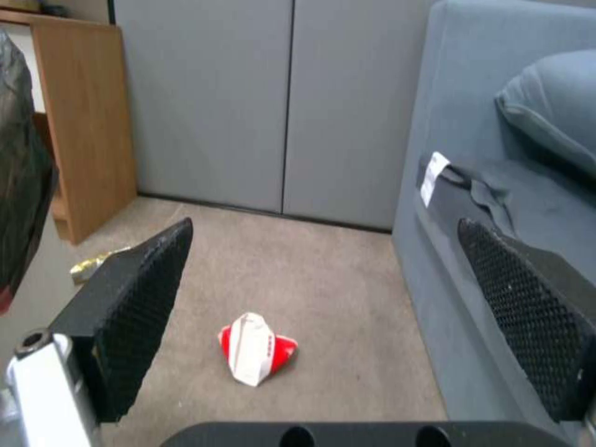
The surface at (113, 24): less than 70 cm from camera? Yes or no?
no
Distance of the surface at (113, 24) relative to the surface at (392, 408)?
~110.9 cm
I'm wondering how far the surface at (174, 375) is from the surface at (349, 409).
About 31.2 cm, straight-line.
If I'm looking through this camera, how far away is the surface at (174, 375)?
Depth: 54.1 cm.
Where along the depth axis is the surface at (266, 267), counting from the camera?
Around 82.6 cm.
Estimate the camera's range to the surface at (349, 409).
51.6 cm or so.
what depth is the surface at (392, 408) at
Looks like 52.6 cm.
